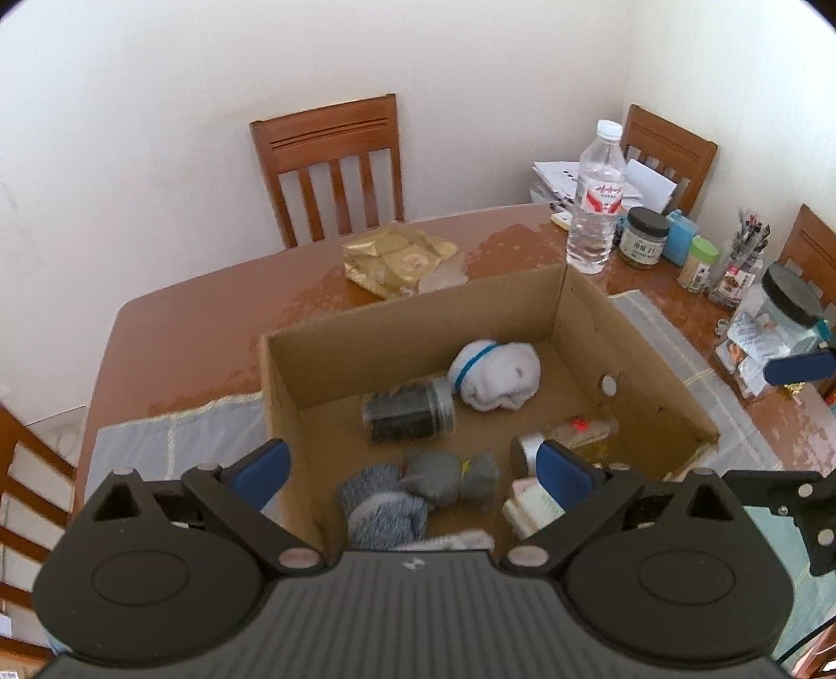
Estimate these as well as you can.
**Should someone behind the camera, looking the same way, grab the cardboard box seen at 648,361 with their right or left hand to avoid reaching across their body?**
right

**Which vertical edge of the frame is the closest one to the golden-filled jar seen at 580,431, left or right?**
right

**If a detector's box slid from the golden-filled jar seen at 580,431 onto the dark-filled jar seen at 408,413 by mistake, did it slide right or left?**
left

